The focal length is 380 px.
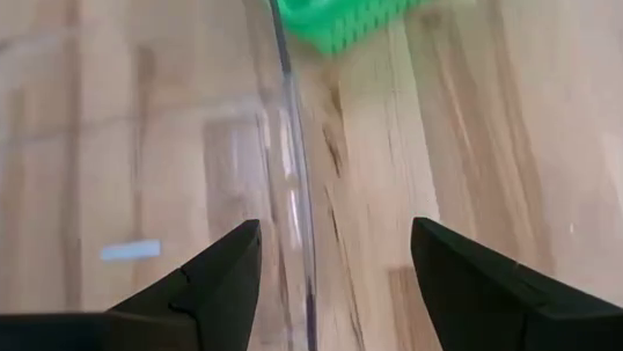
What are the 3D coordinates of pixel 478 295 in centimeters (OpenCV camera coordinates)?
(3.2, 2.3, 7.3)

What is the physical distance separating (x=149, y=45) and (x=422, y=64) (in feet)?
0.594

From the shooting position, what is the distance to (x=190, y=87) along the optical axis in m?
0.246

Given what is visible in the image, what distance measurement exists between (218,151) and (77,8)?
16.3 cm

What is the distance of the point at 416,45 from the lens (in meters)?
0.224

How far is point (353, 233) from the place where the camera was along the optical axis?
21.5cm

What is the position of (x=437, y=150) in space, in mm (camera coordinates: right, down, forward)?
(71, -14, 213)

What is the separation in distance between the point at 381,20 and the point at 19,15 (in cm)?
27.3

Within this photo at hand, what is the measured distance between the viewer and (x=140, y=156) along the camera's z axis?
245 mm

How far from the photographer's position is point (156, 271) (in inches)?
9.13

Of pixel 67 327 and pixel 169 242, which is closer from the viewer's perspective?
pixel 67 327

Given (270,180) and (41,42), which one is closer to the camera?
(270,180)

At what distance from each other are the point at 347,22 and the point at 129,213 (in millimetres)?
179

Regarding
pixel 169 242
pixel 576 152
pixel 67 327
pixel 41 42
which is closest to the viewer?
pixel 67 327

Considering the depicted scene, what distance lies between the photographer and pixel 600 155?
198 millimetres

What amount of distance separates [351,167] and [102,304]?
0.584 feet

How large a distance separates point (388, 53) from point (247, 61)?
0.089 meters

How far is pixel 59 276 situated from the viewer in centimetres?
24.3

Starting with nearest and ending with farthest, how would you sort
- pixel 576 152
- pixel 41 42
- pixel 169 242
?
1. pixel 576 152
2. pixel 169 242
3. pixel 41 42

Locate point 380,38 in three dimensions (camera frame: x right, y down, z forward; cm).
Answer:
(4.2, -8.3, 22.9)

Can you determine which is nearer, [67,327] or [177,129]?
[67,327]

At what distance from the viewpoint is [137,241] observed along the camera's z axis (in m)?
0.237

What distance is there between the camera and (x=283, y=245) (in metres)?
0.221
